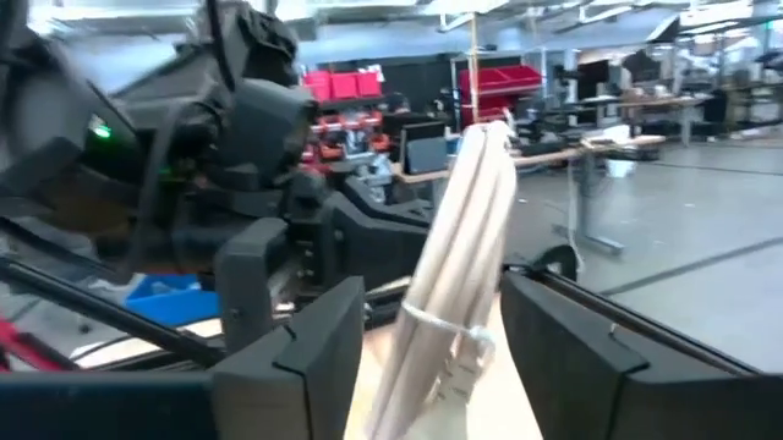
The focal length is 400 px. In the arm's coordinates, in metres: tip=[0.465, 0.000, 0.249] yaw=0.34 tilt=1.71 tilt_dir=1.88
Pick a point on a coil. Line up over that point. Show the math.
Coil: pixel (463, 232)
Where the gripper would land: (432, 300)
Offset right in the picture ≈ 0.011 m
Offset up in the picture ≈ 0.005 m
Picture right, in the arm's axes = (cos(yaw), sin(yaw)) = (cos(0.34), sin(0.34)) = (0.943, 0.333)
Picture up, in the arm's axes = (-sin(yaw), cos(yaw)) = (-0.333, 0.943)
Move = offset right × picture right + offset up × picture up = 0.011 × (0.943, 0.333) + 0.005 × (-0.333, 0.943) = (0.009, 0.008) m
Target = tip + move = (0.465, 0.000) + (0.009, 0.008) = (0.474, 0.008) m
Distance to move = √(0.009² + 0.008²) = 0.012 m
Lined up already (within 0.02 m)? 0.012 < 0.02, so yes
